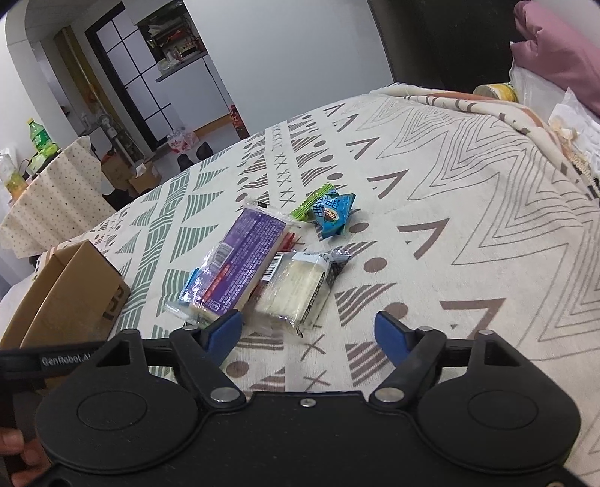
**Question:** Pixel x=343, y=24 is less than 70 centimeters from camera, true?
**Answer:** No.

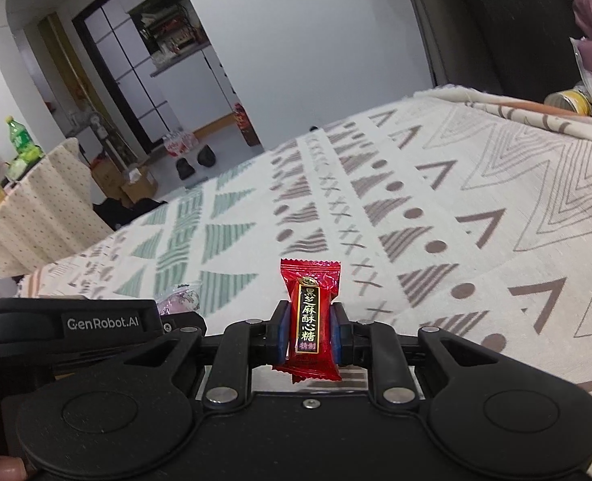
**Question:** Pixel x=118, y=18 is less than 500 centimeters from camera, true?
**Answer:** Yes.

